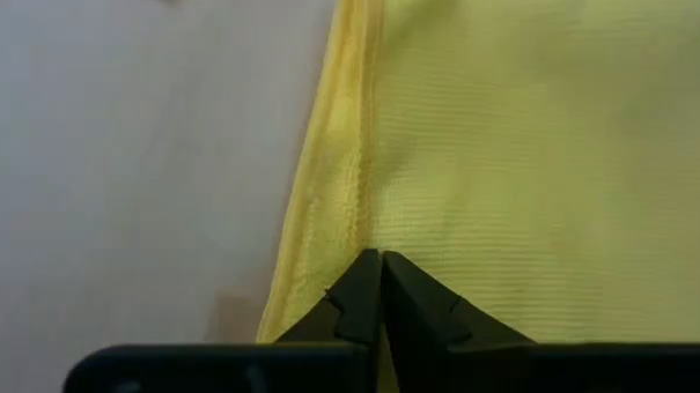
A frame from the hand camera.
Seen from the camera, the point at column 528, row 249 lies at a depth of 11.7 cm.
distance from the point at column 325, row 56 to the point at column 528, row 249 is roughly 9.4 cm
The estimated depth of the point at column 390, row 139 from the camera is 11.5 cm.
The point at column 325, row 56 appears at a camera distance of 13.2 cm.
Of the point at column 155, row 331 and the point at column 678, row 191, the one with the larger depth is the point at column 678, row 191.
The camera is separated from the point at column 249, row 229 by 10.9 cm.
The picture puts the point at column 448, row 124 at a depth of 12.0 cm.
